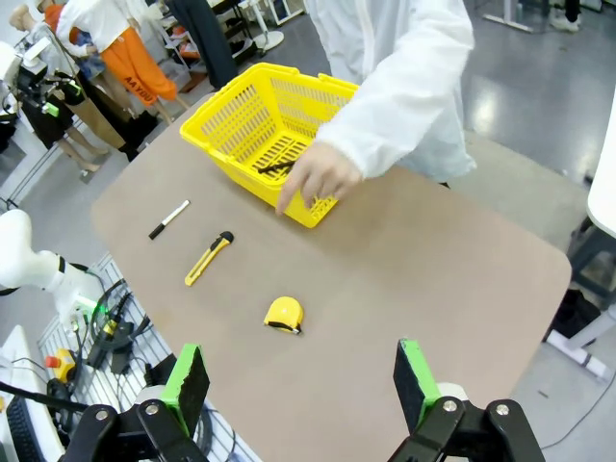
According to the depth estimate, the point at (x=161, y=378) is 75.7 cm from the camera.
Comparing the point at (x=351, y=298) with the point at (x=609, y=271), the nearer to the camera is the point at (x=351, y=298).
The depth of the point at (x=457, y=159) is 75.7 cm.
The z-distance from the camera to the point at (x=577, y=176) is 151.2 cm.
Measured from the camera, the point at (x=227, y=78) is 252.6 cm away.
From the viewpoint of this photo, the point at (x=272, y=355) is 57.9 cm away.
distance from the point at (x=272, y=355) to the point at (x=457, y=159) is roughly 59.2 cm
